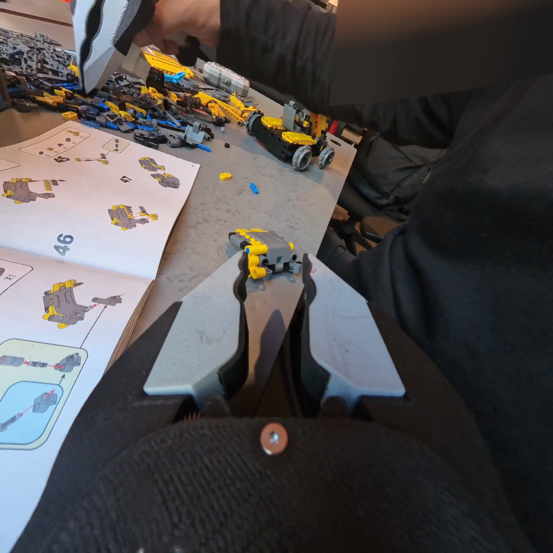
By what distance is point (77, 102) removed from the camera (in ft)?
0.821

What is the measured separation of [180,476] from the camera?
0.146 ft

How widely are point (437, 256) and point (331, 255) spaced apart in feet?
0.705

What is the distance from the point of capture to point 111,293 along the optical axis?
0.400 ft

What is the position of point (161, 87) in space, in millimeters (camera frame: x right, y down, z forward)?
(-183, -300, 368)

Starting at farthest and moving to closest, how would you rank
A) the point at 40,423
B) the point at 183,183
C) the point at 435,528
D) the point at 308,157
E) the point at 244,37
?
the point at 308,157 → the point at 244,37 → the point at 183,183 → the point at 40,423 → the point at 435,528

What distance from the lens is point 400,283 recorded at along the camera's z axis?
8.40 inches

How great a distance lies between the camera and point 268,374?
0.455 feet

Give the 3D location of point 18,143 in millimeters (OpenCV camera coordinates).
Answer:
(-202, -104, 182)

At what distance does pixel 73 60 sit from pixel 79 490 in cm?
46.9

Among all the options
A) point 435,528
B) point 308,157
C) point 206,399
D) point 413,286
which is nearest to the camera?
point 435,528

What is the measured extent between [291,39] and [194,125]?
15.4 cm

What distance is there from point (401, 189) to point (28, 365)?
118.6 centimetres

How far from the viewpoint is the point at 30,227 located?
131 millimetres

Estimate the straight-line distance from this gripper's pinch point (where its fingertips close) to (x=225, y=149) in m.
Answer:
0.252

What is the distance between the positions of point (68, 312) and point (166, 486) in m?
0.101

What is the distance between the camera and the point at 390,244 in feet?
0.841

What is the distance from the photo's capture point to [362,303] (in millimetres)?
93

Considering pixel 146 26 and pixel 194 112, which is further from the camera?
pixel 194 112

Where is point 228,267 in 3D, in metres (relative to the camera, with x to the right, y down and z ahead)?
(-0.023, -0.004, 0.114)

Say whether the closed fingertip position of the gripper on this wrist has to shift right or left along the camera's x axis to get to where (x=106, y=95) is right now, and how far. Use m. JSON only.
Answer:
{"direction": "left", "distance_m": 0.211}

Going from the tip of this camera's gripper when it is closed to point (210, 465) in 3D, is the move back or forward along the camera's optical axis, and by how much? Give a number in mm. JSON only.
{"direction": "back", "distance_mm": 106}

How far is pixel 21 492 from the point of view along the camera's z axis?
75mm

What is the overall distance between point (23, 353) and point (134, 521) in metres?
0.093

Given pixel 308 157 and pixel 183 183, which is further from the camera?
pixel 308 157

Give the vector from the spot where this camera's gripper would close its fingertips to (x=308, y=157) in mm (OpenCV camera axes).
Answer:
(51, -176, 220)
